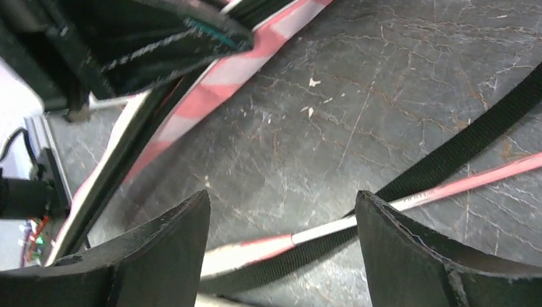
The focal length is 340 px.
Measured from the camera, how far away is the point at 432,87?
0.719 ft

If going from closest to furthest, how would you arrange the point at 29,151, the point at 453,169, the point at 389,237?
the point at 389,237 → the point at 453,169 → the point at 29,151

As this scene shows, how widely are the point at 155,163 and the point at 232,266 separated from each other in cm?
18.0

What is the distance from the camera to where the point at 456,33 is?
0.709ft

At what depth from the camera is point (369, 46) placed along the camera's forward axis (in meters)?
0.253

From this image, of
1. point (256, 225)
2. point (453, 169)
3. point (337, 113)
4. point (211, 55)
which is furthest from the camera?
point (256, 225)

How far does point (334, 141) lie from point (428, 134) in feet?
0.224

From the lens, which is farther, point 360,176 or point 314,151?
point 314,151

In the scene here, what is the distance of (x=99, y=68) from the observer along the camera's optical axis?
155 millimetres

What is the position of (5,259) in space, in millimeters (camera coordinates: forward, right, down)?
(613, -471, 189)

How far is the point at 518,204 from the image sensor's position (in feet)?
0.587

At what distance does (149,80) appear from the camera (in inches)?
7.02

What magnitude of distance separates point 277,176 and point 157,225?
0.185 metres

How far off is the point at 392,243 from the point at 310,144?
0.579 ft

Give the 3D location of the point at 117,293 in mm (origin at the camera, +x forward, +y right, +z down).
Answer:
(68, -31, 28)

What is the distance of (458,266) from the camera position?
6.5 cm

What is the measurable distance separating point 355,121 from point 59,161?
0.514 m

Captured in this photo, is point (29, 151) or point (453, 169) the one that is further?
point (29, 151)

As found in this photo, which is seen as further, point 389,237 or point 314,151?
point 314,151

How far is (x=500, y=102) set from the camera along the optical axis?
19.3 centimetres

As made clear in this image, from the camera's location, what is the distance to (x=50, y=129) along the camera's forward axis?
0.608 metres

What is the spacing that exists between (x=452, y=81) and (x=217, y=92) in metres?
0.193

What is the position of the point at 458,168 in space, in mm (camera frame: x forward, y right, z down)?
(201, 116, 9)
